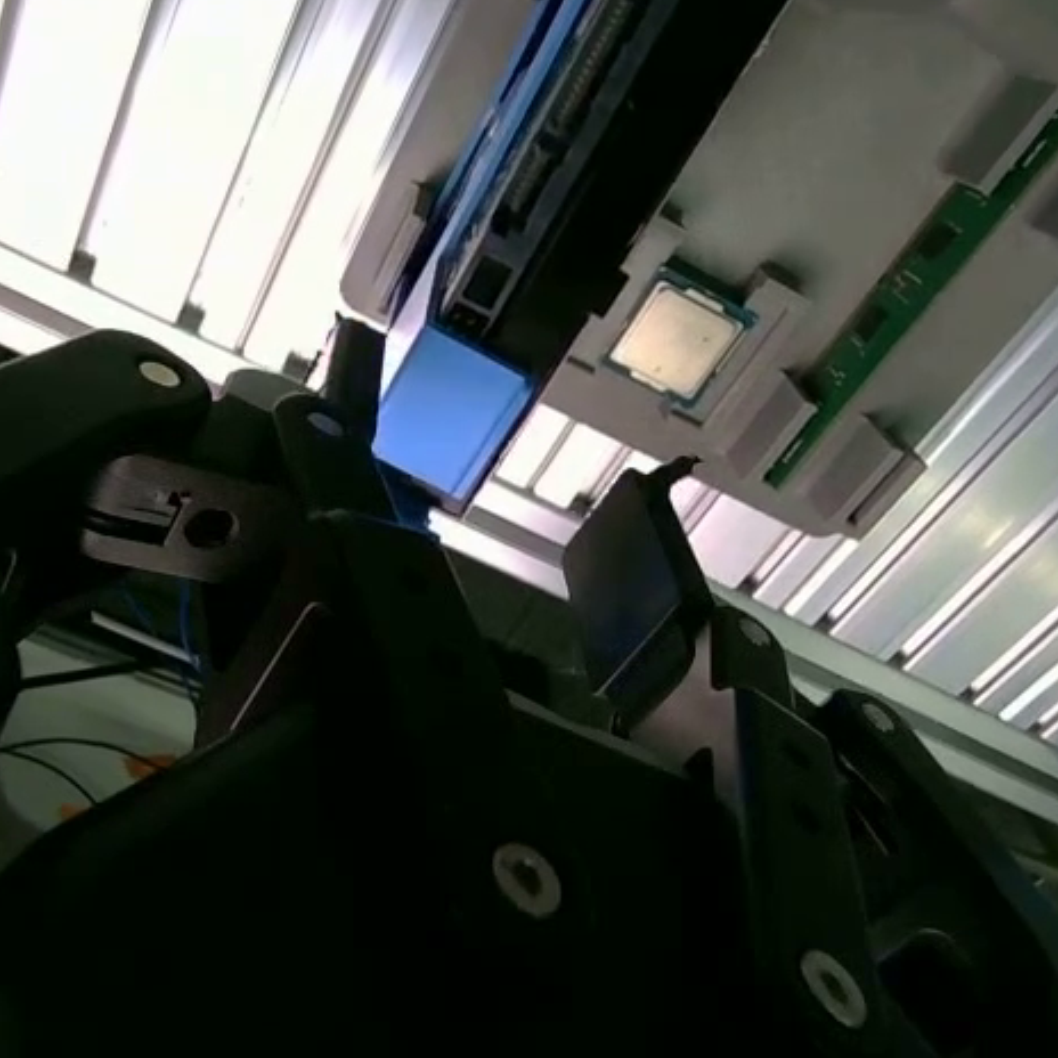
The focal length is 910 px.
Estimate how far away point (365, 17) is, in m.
0.264
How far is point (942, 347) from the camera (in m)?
0.299
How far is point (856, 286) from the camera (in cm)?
29.0
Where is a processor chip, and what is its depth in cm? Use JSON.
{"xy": [682, 334], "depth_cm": 28.8}
